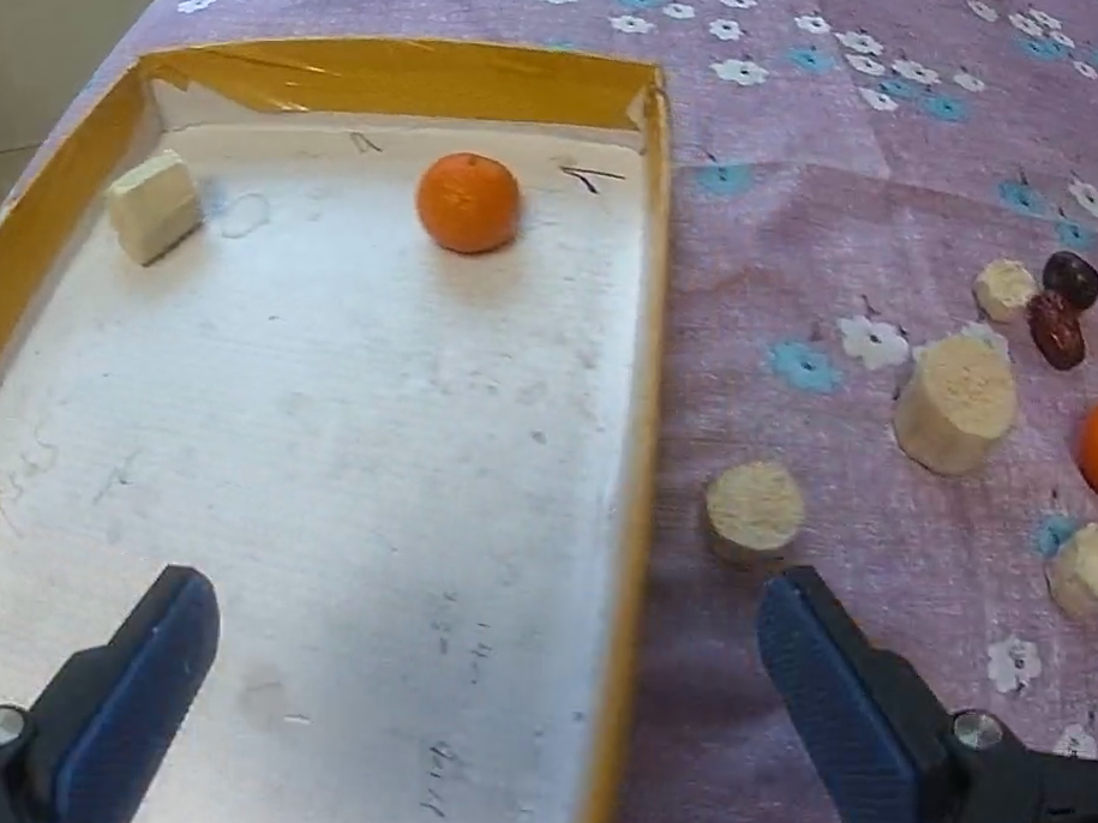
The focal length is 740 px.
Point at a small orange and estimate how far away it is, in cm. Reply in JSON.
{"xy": [466, 194], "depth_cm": 23.9}
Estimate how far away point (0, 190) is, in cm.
153.7
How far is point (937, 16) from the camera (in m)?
0.347
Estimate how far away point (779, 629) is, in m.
0.102
